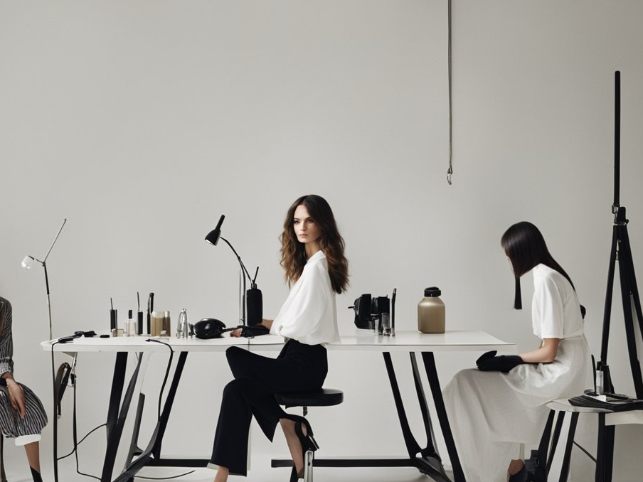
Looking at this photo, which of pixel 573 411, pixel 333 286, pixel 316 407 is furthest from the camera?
pixel 316 407

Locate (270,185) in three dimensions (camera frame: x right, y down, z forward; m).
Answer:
(-0.31, -0.34, 4.45)

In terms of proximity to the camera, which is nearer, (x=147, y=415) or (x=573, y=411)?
(x=573, y=411)

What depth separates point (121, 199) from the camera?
14.6 ft

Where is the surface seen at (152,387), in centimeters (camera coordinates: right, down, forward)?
(-103, 89, 444)

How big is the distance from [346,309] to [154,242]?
1225 mm

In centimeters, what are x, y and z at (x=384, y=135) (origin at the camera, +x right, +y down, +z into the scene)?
(38, -64, 445)

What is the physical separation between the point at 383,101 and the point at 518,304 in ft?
4.89

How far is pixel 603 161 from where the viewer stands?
441 centimetres

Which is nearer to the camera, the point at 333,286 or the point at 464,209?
the point at 333,286

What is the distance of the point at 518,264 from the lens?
11.5 ft

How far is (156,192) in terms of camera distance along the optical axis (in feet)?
14.6

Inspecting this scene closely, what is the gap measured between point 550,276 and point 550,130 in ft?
4.53

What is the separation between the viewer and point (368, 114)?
176 inches

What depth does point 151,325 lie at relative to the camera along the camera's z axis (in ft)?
11.5

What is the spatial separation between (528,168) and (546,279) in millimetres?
1236

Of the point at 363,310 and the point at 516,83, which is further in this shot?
the point at 516,83

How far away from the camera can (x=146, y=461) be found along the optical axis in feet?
11.0

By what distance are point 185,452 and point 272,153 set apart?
1892 millimetres

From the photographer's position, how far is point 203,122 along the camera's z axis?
4.48 meters

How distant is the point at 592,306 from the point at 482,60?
5.26 feet

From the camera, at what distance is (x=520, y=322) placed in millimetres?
4385

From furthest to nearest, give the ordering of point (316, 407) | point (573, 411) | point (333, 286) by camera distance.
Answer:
point (316, 407), point (333, 286), point (573, 411)
